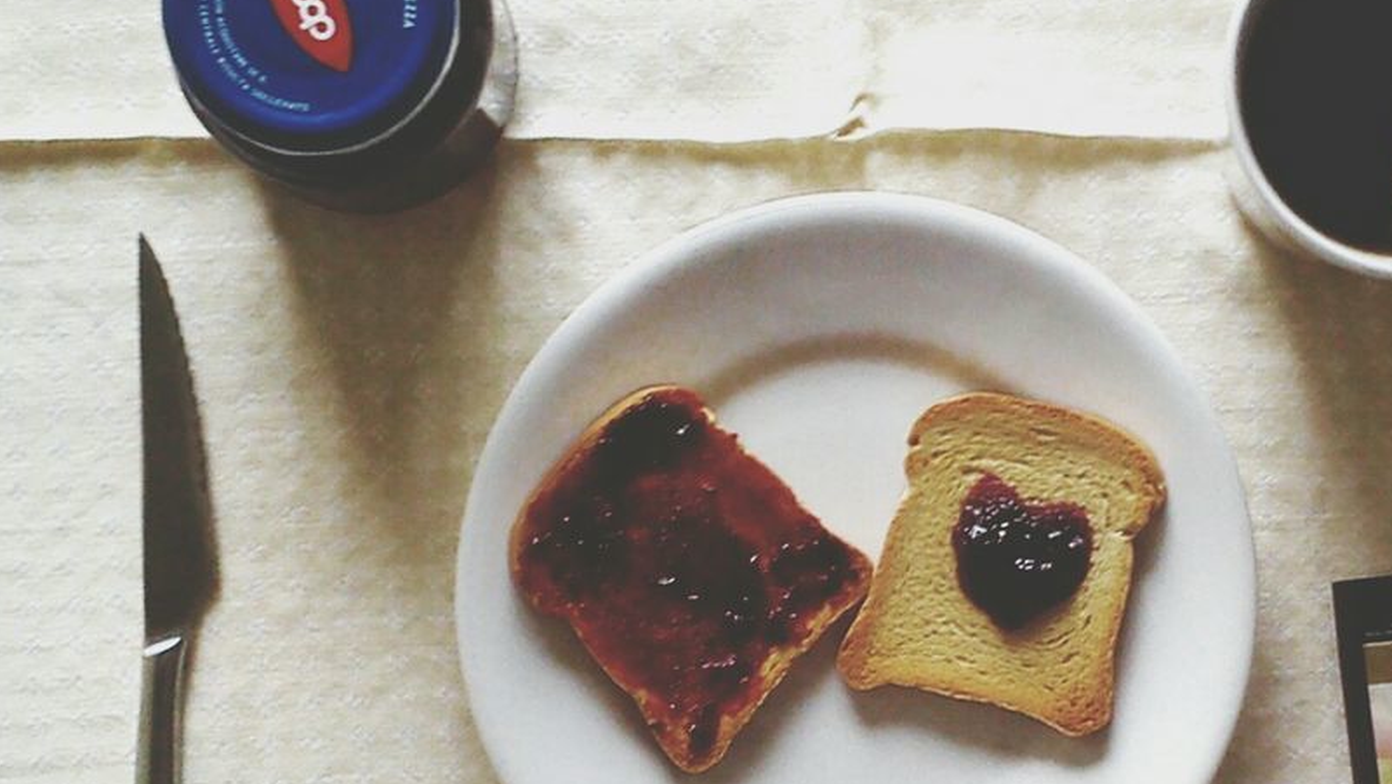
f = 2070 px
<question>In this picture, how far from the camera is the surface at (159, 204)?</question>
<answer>52.8 centimetres</answer>
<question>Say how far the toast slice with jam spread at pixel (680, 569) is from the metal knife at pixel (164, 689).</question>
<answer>13.5 centimetres</answer>
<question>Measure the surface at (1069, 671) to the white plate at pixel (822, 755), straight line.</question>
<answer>6.6 centimetres</answer>
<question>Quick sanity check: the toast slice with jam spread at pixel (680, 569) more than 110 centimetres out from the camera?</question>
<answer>no</answer>
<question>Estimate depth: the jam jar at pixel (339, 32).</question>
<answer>46.4 centimetres</answer>
